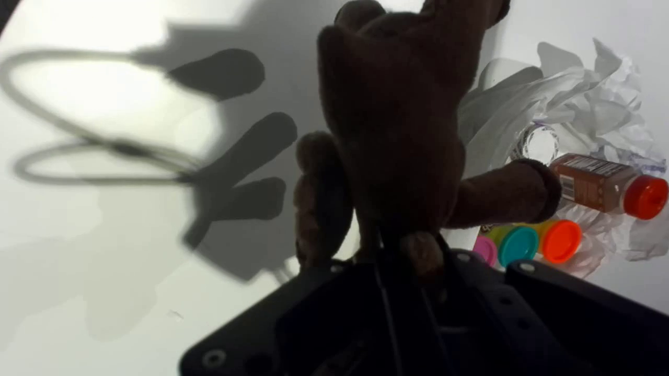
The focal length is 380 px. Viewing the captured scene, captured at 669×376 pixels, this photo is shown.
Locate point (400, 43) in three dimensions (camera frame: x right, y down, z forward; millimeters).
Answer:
(21, -49, 126)

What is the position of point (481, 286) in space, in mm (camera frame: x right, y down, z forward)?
(39, 26, 104)

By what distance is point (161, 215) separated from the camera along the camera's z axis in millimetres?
315

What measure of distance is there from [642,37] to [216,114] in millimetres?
491

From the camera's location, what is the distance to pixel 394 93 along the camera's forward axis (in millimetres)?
124

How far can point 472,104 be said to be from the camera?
389 mm

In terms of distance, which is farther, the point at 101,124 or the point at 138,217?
the point at 138,217

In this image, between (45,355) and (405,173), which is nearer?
(405,173)

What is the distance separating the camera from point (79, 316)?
316 mm

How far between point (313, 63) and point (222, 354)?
0.277 m

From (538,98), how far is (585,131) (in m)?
0.124

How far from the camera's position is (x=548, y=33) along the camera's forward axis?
399mm

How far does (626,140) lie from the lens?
1.361ft

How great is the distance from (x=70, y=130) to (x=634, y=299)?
780mm

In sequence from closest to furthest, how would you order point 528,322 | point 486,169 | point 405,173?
1. point 528,322
2. point 405,173
3. point 486,169

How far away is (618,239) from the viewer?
0.422 m

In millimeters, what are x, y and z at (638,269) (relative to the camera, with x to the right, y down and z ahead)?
(467, 123, 593)

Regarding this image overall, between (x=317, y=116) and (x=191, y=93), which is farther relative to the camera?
(x=317, y=116)

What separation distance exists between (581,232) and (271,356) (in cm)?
47.3

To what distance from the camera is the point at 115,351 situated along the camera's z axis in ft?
1.100

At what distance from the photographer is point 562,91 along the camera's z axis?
32.9 centimetres

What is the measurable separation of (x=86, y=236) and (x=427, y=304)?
0.979 feet

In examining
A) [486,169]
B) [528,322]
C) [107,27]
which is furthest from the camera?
[486,169]
